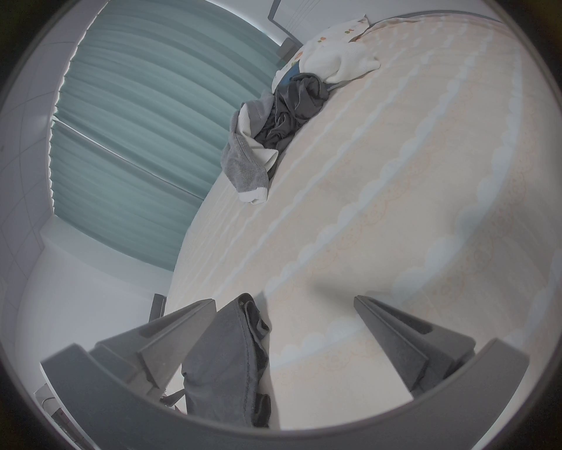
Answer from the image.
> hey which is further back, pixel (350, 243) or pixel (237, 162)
Pixel (237, 162) sits farther back.
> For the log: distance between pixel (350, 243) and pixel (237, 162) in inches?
Roughly 10.2 inches in a straight line.
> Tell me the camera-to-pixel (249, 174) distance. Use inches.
Roughly 11.4 inches from the viewpoint.
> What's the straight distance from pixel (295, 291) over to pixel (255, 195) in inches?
About 7.9 inches apart.
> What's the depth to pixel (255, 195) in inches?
Pixel (255, 195) sits about 11.4 inches away.
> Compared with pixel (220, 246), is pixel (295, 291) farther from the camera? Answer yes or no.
No
